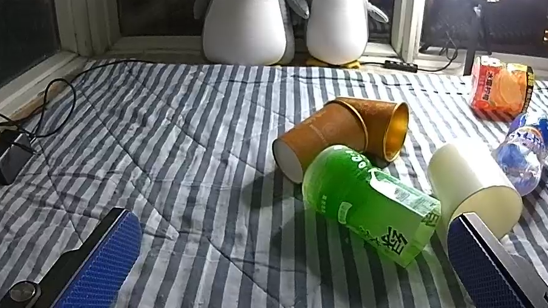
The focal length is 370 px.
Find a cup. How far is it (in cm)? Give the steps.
Location: (335, 124)
Opposite edges: (275, 162), (361, 118)
Span in the image = sqrt((361 - 275)^2 + (162 - 118)^2) = 97 px
Real span: about 10.5 cm
Distance = focal length * real span / span in the image = 370 * 10.5 / 97 = 40.1 cm
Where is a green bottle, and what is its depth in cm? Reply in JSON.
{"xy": [345, 187], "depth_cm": 31.5}
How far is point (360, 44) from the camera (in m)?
0.719
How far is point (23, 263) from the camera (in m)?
0.258
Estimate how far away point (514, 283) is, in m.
0.071
